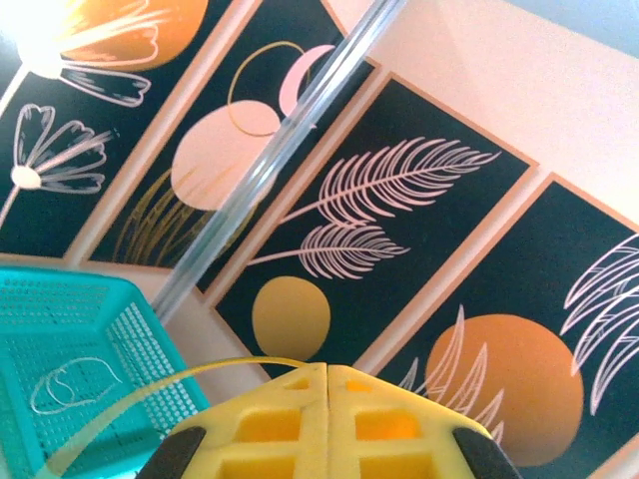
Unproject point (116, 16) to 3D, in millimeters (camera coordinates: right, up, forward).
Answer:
(-248, 278, 482)

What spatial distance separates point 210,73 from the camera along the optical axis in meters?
0.623

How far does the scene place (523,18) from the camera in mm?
666

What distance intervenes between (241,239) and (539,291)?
583mm

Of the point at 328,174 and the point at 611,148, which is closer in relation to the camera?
the point at 611,148

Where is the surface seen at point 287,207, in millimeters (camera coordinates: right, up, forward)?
(-64, 73, 830)

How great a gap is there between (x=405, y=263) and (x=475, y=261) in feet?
0.386

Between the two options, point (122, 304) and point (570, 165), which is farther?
point (122, 304)

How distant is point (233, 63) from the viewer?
2.098 feet

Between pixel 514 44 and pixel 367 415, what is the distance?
0.774 meters

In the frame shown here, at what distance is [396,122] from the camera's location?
2.445 ft

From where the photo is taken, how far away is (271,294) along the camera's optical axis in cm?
82.4

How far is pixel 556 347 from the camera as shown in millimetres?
594

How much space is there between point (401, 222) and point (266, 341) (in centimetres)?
36.8

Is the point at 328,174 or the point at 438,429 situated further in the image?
the point at 328,174

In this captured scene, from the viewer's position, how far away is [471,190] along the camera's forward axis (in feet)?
2.209

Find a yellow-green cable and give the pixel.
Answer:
[150, 387]

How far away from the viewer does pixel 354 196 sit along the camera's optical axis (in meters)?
0.766
